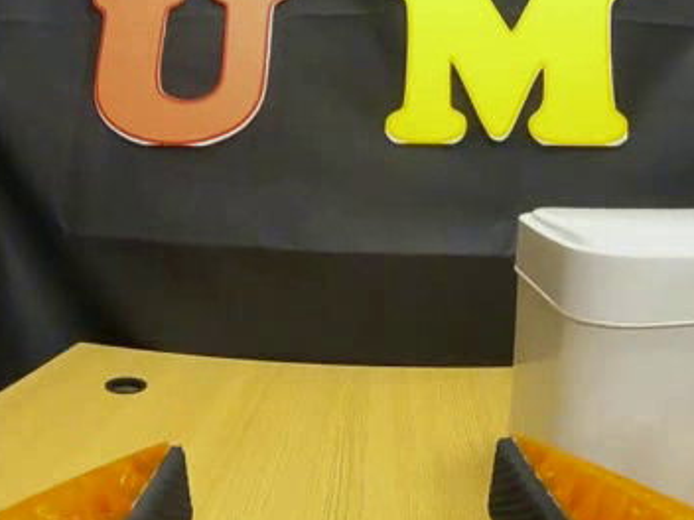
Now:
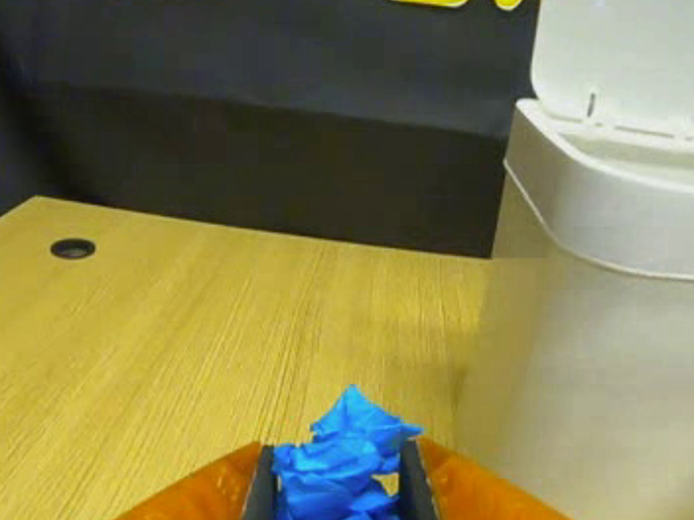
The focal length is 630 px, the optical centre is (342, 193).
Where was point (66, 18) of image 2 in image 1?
[99, 176]
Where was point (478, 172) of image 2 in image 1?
[494, 293]
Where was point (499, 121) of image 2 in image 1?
[506, 238]
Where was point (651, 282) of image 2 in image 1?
[651, 333]
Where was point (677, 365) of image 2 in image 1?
[688, 404]
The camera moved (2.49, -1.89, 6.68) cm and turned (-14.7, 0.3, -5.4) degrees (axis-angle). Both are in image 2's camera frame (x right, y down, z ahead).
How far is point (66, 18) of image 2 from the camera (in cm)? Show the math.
In image 1: (99, 176)
Lens distortion: too large to triangulate
Depth ~ 71.9 cm
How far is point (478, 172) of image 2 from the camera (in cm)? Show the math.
In image 1: (494, 293)
Lens distortion: too large to triangulate
Depth ~ 74.2 cm
